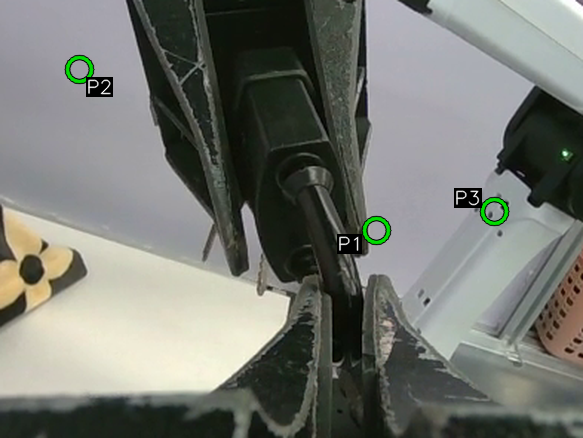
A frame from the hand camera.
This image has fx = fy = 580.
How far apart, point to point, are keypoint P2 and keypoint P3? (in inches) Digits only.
21.5
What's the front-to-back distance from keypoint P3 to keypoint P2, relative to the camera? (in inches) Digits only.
11.7
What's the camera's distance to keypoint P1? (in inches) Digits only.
32.0
